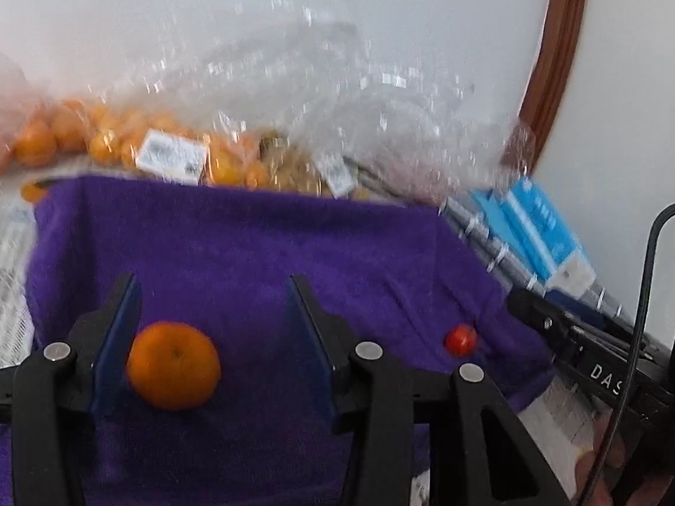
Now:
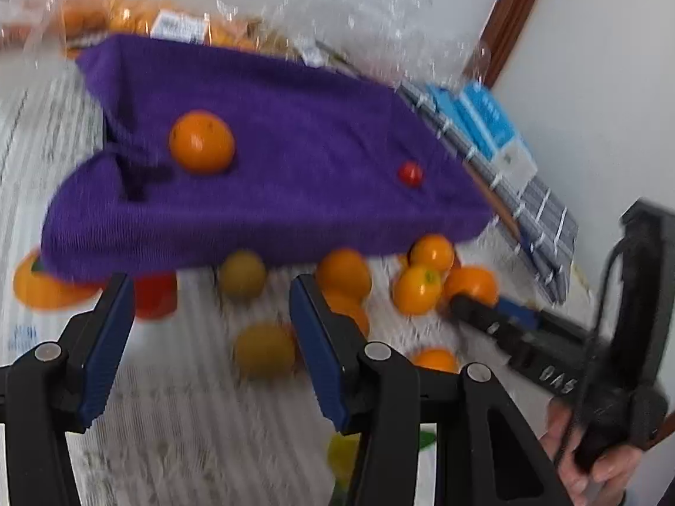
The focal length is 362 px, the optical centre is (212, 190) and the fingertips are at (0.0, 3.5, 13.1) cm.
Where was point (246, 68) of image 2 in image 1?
[254, 213]
